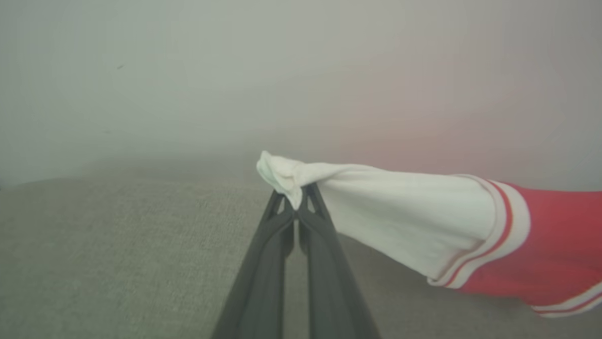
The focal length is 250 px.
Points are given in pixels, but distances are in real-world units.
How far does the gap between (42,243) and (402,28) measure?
362 millimetres

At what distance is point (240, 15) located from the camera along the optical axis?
25.8cm

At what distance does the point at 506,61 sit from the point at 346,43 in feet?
0.567

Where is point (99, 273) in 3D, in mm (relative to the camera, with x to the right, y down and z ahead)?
(-138, 71, 168)

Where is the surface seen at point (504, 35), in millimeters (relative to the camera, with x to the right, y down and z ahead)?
(205, -135, 232)

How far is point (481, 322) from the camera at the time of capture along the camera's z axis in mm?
171

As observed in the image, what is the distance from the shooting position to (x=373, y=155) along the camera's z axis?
0.361 meters

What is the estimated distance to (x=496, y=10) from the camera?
0.720 ft

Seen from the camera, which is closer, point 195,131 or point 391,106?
point 391,106

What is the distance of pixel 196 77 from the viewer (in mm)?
316

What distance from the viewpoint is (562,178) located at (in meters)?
0.341

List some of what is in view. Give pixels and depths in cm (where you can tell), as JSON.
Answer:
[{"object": "garment", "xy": [414, 226]}, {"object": "pale wall", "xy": [187, 64], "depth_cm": 30.6}]

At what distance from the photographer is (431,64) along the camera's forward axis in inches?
10.34

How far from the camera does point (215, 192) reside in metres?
0.234

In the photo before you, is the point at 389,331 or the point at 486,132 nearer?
the point at 389,331

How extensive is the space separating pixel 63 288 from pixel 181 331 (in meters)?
0.086

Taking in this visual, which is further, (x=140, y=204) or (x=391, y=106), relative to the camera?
(x=391, y=106)
